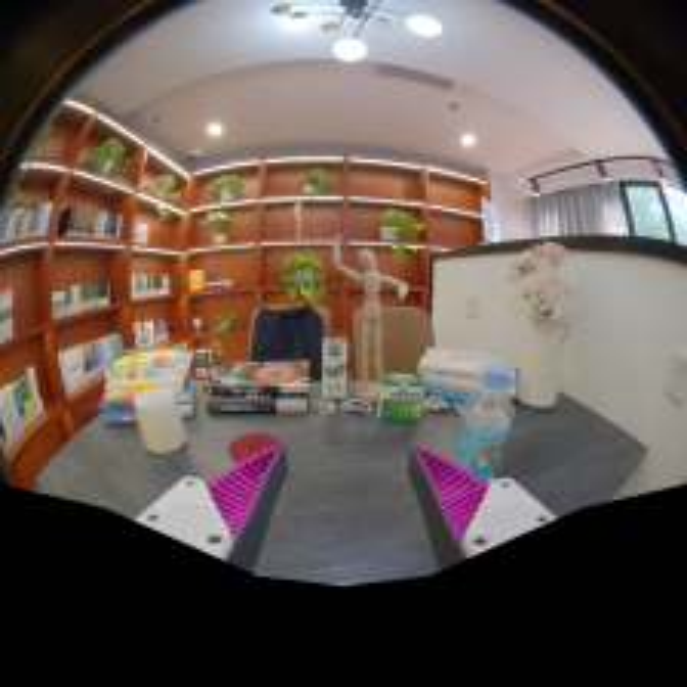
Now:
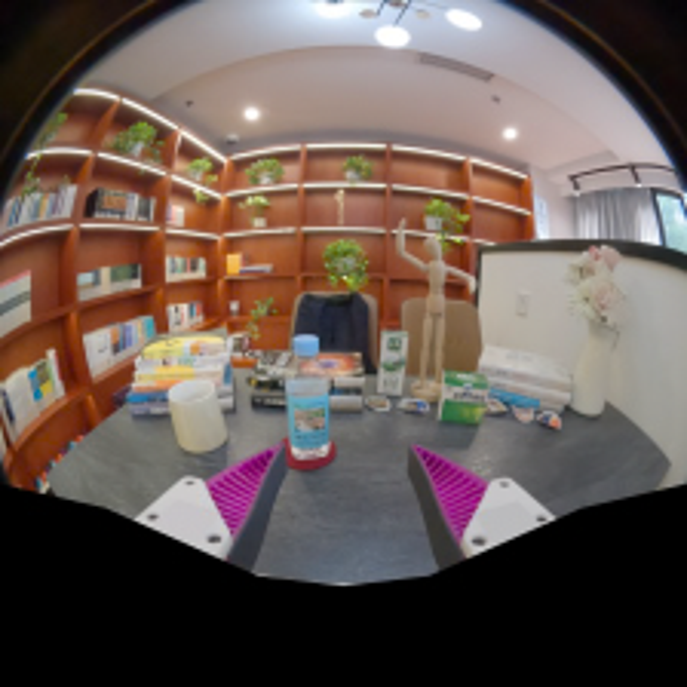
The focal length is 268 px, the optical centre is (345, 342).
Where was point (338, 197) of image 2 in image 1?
[296, 211]
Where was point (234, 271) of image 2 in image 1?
[197, 287]
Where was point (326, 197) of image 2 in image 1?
[284, 212]
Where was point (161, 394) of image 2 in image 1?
[128, 403]
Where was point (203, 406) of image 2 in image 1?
[165, 411]
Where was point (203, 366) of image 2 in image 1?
[165, 377]
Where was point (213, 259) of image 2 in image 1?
[176, 276]
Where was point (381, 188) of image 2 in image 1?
[338, 200]
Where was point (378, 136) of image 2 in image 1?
[336, 149]
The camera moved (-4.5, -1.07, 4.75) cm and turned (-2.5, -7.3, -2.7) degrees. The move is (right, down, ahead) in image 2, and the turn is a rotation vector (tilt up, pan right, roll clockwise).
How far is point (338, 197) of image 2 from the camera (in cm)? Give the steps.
Match in image 1: (296, 211)
Lens distortion: too large to triangulate
Depth ≈ 220.8 cm
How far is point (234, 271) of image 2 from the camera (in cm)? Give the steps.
Match in image 1: (197, 287)
Lens distortion: too large to triangulate
Depth ≈ 240.3 cm
